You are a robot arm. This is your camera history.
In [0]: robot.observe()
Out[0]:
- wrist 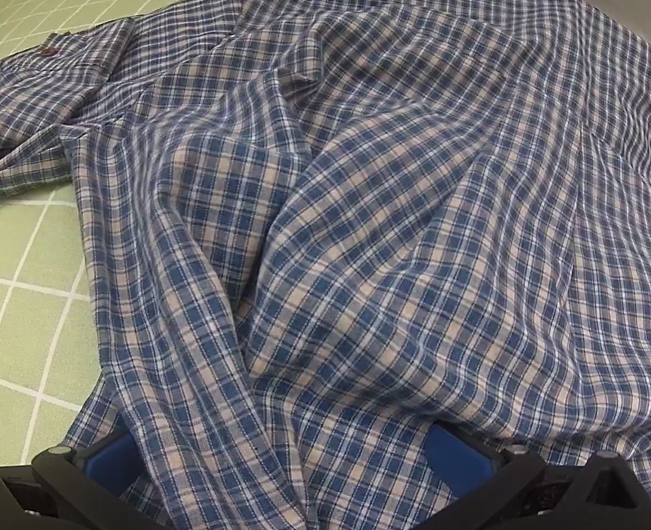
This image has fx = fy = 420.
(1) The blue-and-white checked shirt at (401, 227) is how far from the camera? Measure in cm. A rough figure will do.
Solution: 17
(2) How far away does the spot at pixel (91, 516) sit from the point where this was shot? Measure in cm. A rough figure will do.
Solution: 6
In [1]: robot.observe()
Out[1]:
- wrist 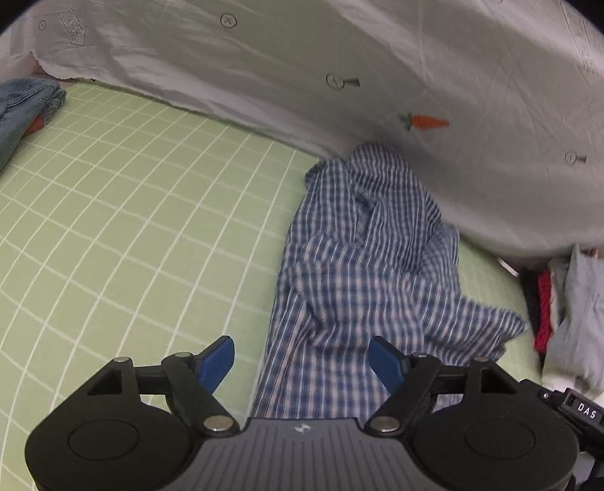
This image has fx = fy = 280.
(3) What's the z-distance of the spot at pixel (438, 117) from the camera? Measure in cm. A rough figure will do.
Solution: 32
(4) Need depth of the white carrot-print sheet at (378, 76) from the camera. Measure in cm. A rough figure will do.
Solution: 30
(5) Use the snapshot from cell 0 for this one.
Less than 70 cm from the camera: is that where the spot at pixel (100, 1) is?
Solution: Yes
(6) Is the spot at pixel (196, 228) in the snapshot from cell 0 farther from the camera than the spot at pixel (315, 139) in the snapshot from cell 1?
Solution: No
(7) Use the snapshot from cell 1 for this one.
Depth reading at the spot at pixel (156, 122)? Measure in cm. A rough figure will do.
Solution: 33
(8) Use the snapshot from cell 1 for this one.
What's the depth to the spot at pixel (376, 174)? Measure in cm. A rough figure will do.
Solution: 38
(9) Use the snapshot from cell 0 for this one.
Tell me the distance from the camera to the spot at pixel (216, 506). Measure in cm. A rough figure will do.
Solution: 11
